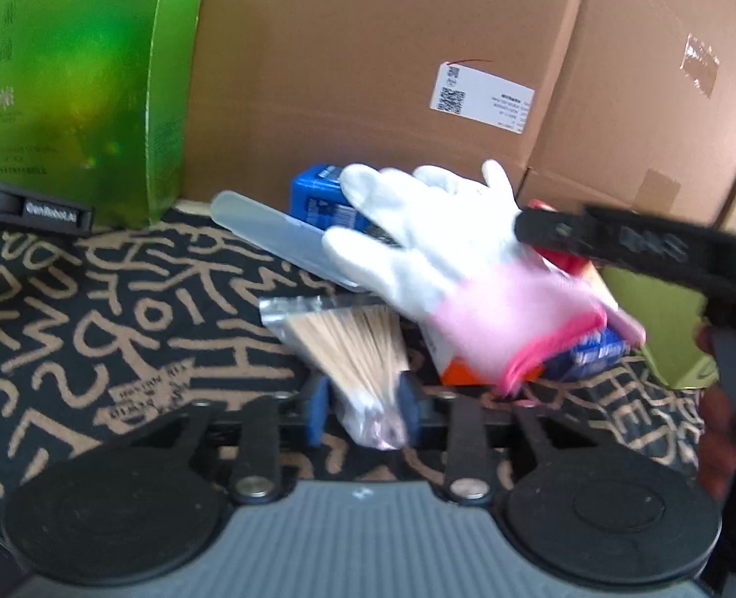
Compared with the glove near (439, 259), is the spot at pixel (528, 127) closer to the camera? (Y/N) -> N.
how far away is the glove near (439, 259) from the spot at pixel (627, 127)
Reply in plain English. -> My estimate is 10.7 inches.
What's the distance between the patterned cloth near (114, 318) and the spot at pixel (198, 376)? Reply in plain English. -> Looks like 2.5 inches.
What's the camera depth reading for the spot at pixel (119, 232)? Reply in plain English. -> I'd estimate 8.6 inches.
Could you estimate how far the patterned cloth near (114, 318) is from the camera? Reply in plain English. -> It's roughly 6.4 inches from the lens.
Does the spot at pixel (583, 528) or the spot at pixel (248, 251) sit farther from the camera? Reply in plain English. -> The spot at pixel (248, 251) is the more distant one.
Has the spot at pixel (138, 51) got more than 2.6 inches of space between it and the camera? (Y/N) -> Y.
